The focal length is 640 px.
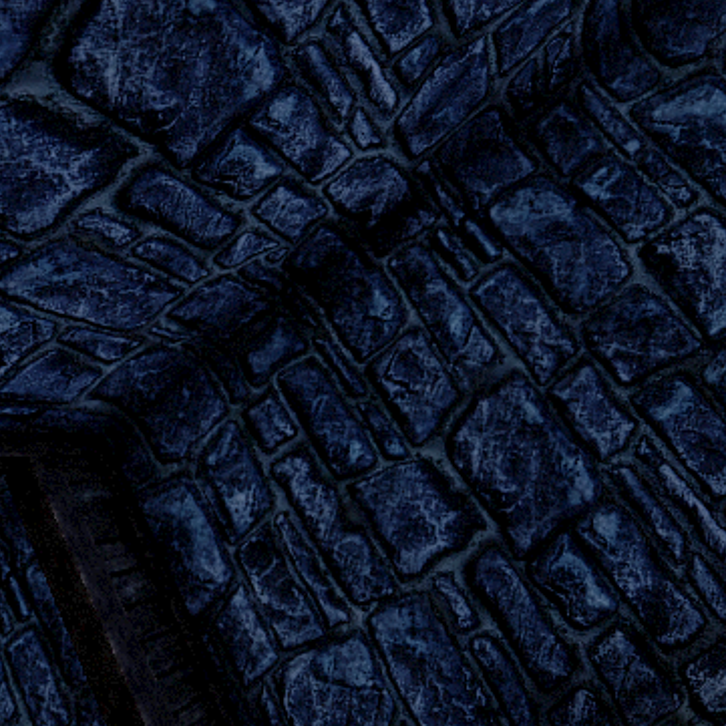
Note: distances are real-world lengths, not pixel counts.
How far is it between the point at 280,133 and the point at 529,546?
244 cm

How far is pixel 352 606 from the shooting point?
3743 millimetres

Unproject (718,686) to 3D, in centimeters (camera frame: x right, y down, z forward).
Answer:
(155, 140, 280)

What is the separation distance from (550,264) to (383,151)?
115cm

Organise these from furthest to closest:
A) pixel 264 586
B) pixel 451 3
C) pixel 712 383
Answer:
pixel 264 586, pixel 712 383, pixel 451 3

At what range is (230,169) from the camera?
2.88m

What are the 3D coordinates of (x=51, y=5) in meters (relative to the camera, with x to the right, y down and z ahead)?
(-0.90, -1.05, 1.87)

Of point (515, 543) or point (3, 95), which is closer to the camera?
point (3, 95)

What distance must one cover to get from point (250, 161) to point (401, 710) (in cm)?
294

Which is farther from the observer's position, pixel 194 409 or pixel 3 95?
pixel 194 409

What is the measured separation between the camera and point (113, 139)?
2403 millimetres

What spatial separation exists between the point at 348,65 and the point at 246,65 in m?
0.50

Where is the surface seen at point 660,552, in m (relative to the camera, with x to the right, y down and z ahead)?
(1.51, 0.95, 3.24)

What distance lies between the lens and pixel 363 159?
3372 millimetres

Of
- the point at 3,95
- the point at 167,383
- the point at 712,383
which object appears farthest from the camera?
the point at 167,383

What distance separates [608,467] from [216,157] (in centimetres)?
248

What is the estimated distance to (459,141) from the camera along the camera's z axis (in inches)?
147

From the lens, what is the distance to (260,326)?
4155 millimetres

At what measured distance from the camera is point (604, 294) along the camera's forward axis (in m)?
3.49

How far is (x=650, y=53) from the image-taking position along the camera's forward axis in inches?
141

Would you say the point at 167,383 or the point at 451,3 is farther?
the point at 167,383

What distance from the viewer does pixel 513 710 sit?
11.1ft

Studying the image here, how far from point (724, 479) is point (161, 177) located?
3028mm
